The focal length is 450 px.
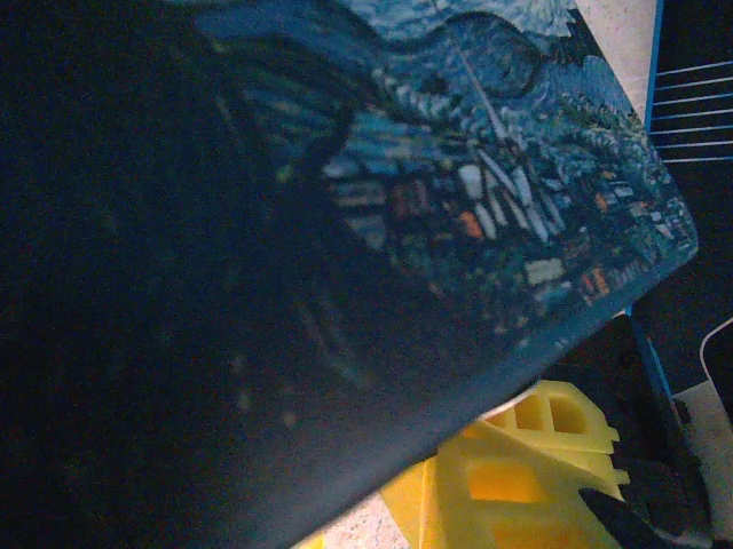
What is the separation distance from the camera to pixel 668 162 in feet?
1.864

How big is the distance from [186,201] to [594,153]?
73 millimetres

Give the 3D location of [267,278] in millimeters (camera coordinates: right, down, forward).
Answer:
(-10, 0, 47)

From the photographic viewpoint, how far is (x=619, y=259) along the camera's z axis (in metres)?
0.074

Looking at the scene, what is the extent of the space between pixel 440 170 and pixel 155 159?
3.5 cm

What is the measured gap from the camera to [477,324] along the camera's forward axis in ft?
0.185

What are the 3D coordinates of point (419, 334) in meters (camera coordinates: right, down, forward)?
(0.006, 0.007, 0.052)

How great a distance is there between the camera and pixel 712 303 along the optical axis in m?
0.545

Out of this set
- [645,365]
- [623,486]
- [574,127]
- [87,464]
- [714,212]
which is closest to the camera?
[87,464]

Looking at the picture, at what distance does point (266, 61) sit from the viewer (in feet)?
0.173

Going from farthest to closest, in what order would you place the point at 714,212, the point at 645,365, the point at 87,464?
the point at 714,212, the point at 645,365, the point at 87,464

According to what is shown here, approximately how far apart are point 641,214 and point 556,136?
0.023 m

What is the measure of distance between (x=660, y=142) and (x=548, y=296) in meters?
0.644

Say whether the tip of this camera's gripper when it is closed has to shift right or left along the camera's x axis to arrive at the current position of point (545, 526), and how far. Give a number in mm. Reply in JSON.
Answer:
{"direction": "right", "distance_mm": 21}

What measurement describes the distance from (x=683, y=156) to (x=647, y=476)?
580 mm

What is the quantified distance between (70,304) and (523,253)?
5.5 cm

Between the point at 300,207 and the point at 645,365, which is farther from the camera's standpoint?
the point at 645,365

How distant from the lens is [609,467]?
0.387 ft

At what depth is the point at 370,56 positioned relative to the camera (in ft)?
0.200

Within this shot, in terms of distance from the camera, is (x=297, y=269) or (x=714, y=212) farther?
(x=714, y=212)

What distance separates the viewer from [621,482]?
4.53 inches

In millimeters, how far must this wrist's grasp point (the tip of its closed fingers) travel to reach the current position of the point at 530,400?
54

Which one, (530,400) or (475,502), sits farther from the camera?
(530,400)

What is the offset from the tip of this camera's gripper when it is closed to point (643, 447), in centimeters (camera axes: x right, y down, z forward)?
(7.8, 1.5, 3.3)

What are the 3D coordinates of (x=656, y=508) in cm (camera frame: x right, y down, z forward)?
(7.5, 6.1, 11.4)

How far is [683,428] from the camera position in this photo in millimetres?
134

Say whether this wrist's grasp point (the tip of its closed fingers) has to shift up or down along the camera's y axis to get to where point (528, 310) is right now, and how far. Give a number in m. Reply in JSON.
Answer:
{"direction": "up", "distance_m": 0.029}
